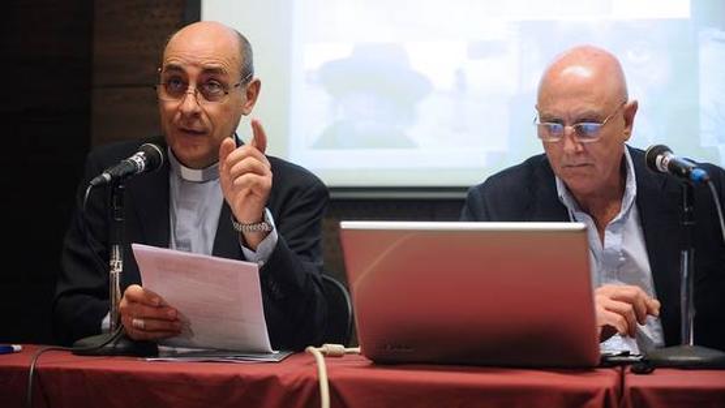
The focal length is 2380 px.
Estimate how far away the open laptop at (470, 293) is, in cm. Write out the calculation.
Opposite edges: (349, 290), (593, 290)
Physical size ≈ 33.9 cm
Size in pixels = 593 - 349 = 244 px
Distance from the camera = focal length · physical size / size in pixels = 2380 · 33.9 / 244 = 330.7 cm
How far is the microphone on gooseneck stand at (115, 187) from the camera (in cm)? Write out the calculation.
Opposite edges: (145, 143), (133, 355)
Physical size ≈ 32.0 cm
Size in pixels = √((145 - 133)² + (355 - 143)²) = 212 px
Distance from the camera = focal length · physical size / size in pixels = 2380 · 32.0 / 212 = 359.2 cm
